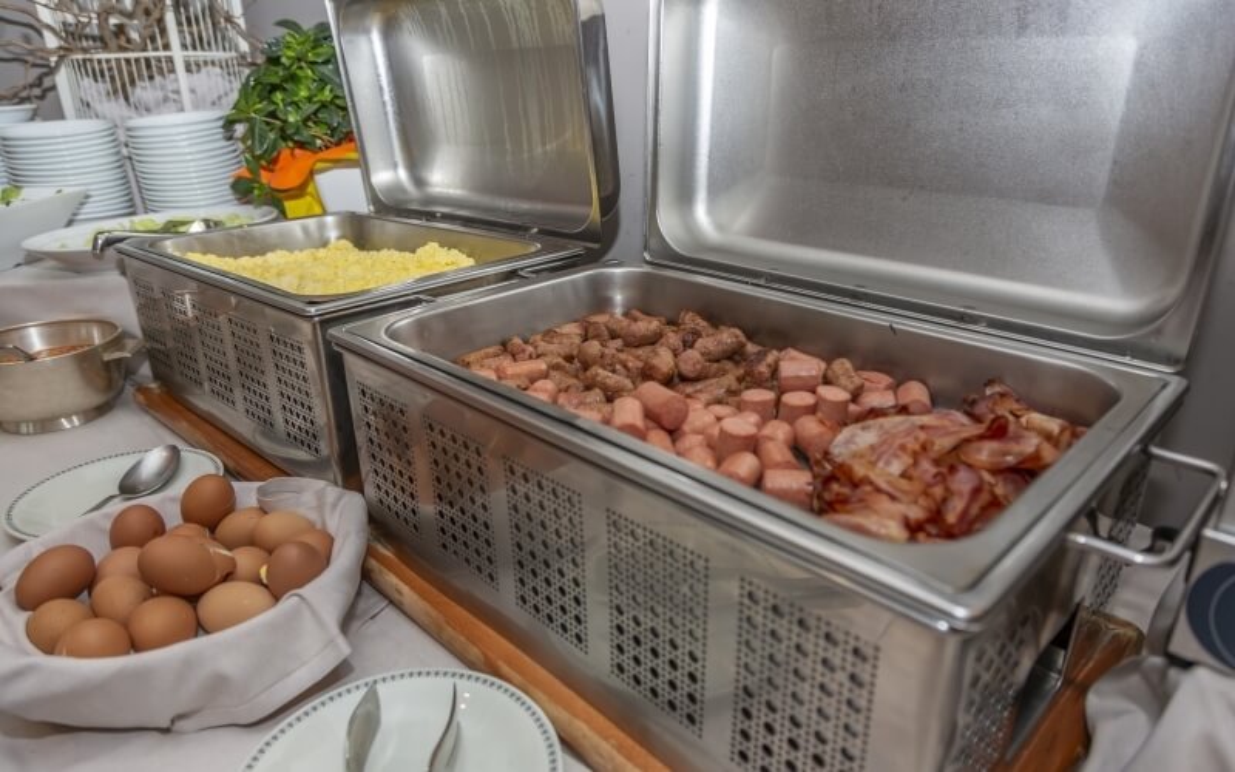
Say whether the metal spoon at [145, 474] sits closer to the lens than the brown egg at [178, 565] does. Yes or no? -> no
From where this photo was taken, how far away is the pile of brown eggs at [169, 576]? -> 65.0 cm
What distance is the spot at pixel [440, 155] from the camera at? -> 118.9 cm
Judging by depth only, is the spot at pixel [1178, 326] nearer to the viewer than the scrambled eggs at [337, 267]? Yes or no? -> yes
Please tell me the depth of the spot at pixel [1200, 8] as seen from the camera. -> 62.0 cm
